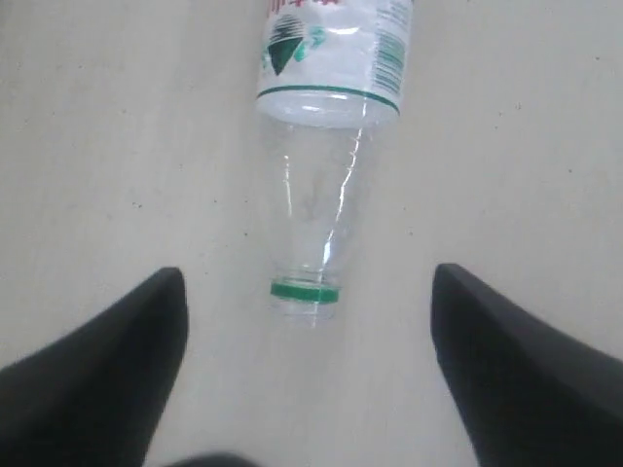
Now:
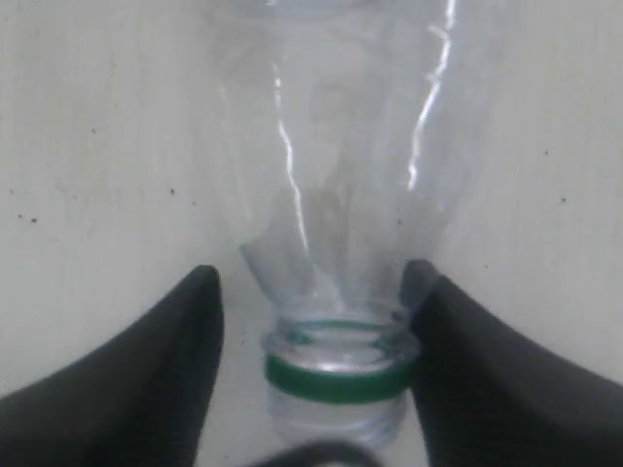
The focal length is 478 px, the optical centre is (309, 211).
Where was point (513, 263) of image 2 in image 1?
[380, 268]
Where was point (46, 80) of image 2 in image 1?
[163, 146]
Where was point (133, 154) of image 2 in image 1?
[200, 187]
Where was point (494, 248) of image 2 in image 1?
[372, 260]
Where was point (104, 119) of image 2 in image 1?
[189, 168]
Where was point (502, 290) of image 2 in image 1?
[373, 282]
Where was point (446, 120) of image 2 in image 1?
[356, 193]
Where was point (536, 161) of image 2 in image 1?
[397, 219]
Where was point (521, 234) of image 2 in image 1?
[385, 255]
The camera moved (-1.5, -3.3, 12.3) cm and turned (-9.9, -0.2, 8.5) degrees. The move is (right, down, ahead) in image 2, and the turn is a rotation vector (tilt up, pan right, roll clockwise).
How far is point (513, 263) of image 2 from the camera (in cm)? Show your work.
Match in image 1: (380, 268)
Lens distortion: small
Corrected for the turn = (380, 268) rotated by (9.9, 0.2, -8.5) degrees = (383, 174)
Shift in x = 383 - 513 = -130 px
Pixels from centre = 383 - 309 = 74 px
Depth = (focal length × move right - pixels from centre × move ahead) / shift = (478 × (-1.5) - 74 × 12.3) / (-130) = (-717 - 910.2) / (-130) = -1627.2 / (-130) = 12.5 cm
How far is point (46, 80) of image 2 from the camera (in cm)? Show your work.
Match in image 1: (163, 146)
Lens distortion: small
Corrected for the turn = (163, 146) rotated by (9.9, 0.2, -8.5) degrees = (145, 83)
Shift in x = 145 - 46 = 99 px
Pixels from centre = 145 - 309 = -164 px
Depth = (focal length × move right - pixels from centre × move ahead) / shift = (478 × (-1.5) - (-164) × 12.3) / 99 = (-717 - (-2017.2)) / 99 = 1300.2 / 99 = 13.1 cm
